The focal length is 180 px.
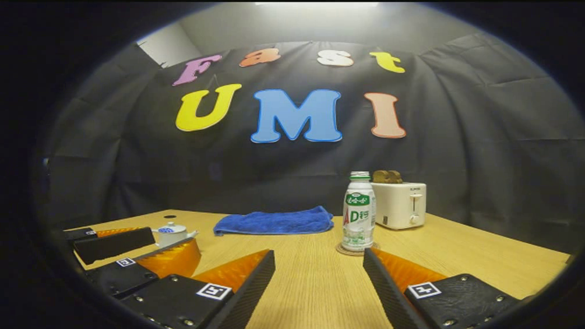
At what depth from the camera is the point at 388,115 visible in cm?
65.3

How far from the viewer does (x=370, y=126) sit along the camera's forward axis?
25.86 inches

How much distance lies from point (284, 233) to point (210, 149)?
1.681ft

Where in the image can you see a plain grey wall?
(319, 26)

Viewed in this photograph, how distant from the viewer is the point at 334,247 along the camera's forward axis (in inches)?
13.15

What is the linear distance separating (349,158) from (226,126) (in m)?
0.523

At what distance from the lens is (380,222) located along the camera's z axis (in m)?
0.463

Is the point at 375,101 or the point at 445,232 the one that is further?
the point at 375,101

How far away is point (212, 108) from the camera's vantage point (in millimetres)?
702

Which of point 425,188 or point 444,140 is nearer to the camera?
point 425,188

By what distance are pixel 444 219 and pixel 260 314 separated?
0.693 meters

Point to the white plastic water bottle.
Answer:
[358,211]

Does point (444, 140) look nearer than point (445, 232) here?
No

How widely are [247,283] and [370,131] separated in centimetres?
71.2

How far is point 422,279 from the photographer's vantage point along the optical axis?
0.196ft

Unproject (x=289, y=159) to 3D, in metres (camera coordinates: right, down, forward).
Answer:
(-0.012, -0.023, 0.670)

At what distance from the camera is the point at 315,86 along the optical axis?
26.82 inches

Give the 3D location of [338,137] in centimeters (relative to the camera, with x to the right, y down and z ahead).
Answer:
(17.5, -12.5, 66.2)

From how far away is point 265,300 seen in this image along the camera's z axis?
156mm
